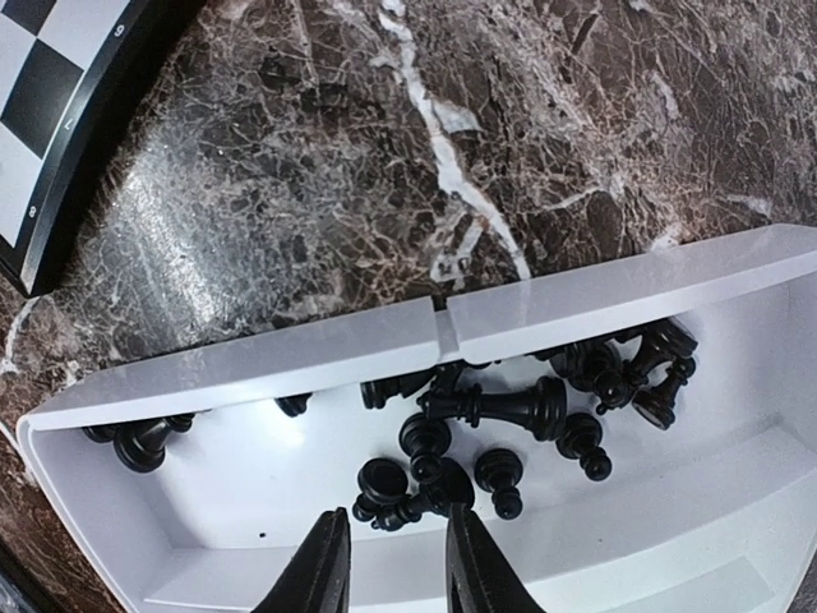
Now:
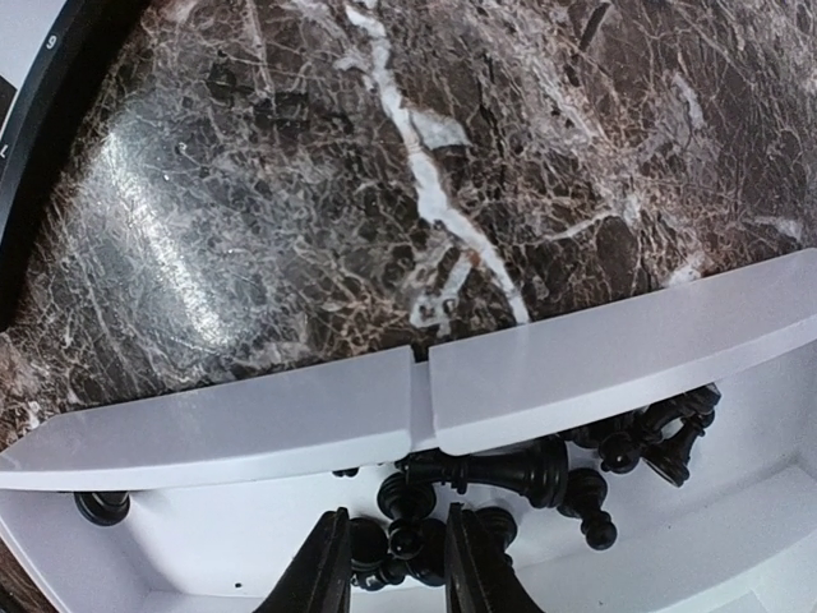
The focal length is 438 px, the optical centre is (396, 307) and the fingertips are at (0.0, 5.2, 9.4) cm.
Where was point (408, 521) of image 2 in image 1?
[428, 451]
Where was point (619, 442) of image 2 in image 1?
[610, 377]
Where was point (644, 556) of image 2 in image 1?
[638, 498]
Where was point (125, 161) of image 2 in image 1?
[182, 138]
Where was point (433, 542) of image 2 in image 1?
[449, 478]
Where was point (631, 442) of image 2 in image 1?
[620, 378]
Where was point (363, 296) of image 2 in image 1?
[391, 255]
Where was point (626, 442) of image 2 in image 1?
[616, 377]
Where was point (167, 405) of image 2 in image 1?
[209, 352]
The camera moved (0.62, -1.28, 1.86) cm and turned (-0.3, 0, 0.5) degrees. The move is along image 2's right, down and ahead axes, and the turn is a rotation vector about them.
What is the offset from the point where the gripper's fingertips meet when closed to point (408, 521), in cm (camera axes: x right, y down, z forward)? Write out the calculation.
Same point in image 1: (428, 451)
Lens distortion: too large to triangulate
Estimated depth ≈ 10.7 cm
Right of the camera ≈ 0.3 cm
Down from the camera ≈ 5.7 cm
Offset = (right, down, depth) - fingertips = (0.3, 5.7, 10.7) - (0.0, 5.2, 9.4) = (0.3, 0.5, 1.3) cm
Between the fingers? maybe
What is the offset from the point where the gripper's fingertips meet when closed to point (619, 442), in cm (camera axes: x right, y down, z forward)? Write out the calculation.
Same point in image 1: (610, 377)
Lens distortion: too large to triangulate
Estimated depth ≈ 8.9 cm
Right of the camera ≈ 5.2 cm
Down from the camera ≈ 3.1 cm
Offset = (right, down, depth) - fingertips = (5.2, 3.1, 8.9) - (0.0, 5.2, 9.4) = (5.2, -2.1, -0.5) cm
Between the fingers? no
